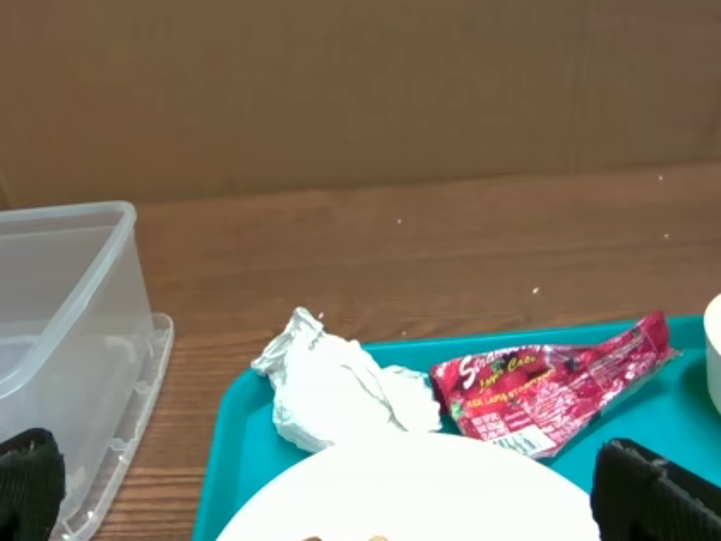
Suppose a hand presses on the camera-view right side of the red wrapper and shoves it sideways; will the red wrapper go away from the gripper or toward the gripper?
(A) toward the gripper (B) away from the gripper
(A)

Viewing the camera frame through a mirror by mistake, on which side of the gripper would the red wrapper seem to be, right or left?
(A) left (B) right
(A)

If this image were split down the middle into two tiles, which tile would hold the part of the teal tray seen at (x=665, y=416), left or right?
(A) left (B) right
(B)

